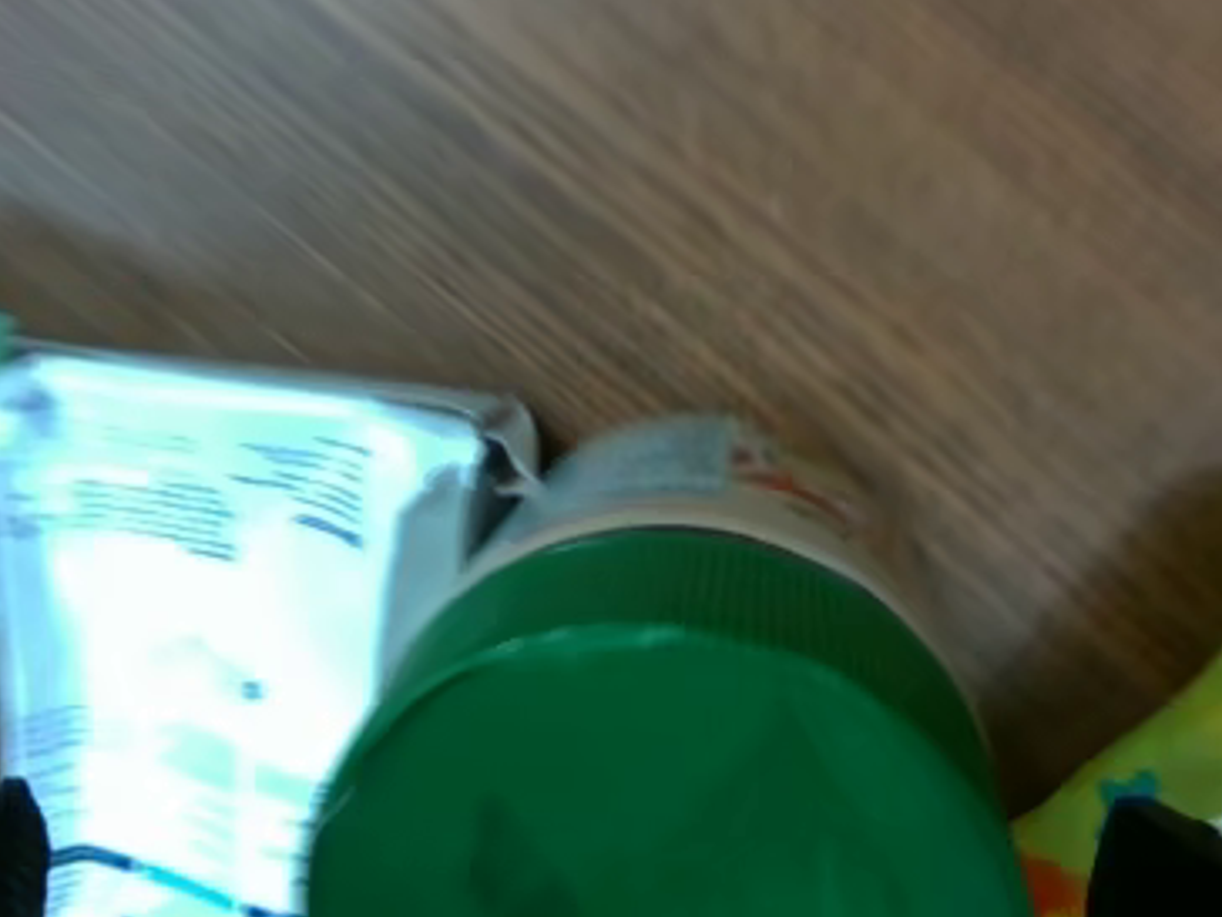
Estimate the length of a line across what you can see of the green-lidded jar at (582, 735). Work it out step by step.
Actual span ≈ 5.4 cm
Edges: (360, 735), (978, 735)
Apparent span = 978 - 360 = 618 px
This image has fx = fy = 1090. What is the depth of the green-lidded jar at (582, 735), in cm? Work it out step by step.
Depth = focal length × actual span / apparent span = 1090 × 5.4 / 618 = 9.5 cm
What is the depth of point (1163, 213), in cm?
15.1
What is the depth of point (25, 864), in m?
0.092
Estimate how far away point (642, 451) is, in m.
0.145
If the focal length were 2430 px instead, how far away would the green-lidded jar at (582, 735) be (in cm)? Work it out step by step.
Depth = focal length × actual span / apparent span = 2430 × 5.4 / 618 = 21.2 cm
